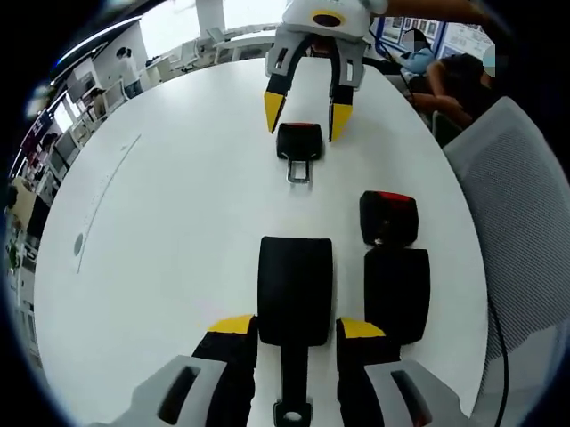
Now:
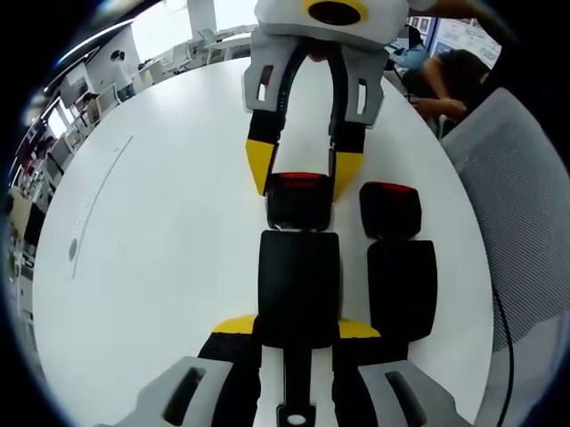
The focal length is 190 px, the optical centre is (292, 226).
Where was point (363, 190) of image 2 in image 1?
[363, 199]
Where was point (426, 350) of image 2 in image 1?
[419, 354]
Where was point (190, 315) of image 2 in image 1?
[193, 310]
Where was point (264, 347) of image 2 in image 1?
[261, 345]
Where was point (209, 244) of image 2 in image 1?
[215, 243]
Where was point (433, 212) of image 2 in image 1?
[431, 220]
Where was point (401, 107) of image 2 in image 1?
[406, 114]
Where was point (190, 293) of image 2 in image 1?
[194, 289]
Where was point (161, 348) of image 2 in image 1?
[163, 341]
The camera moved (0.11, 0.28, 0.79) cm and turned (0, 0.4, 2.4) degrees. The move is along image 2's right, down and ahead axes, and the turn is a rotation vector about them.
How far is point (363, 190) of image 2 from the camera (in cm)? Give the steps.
In image 1: (363, 199)
Lens distortion: small
Corrected for the turn = (363, 199) rotated by (0, -0.4, -2.4) degrees = (360, 196)
Shift in y = 196 - 190 = 6 px, too small to triangulate
Depth: about 15.0 cm
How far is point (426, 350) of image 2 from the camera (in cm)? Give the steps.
In image 1: (419, 354)
Lens distortion: too large to triangulate
Depth: about 10.9 cm
